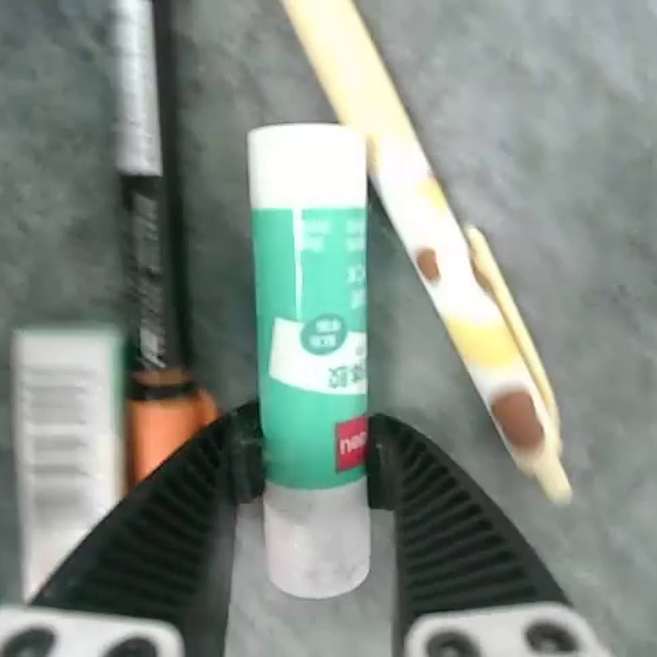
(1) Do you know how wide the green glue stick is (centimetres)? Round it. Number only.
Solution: 2
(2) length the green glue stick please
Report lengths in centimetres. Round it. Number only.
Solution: 8
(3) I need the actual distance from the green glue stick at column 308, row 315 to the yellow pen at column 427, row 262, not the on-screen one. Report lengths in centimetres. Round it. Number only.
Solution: 3
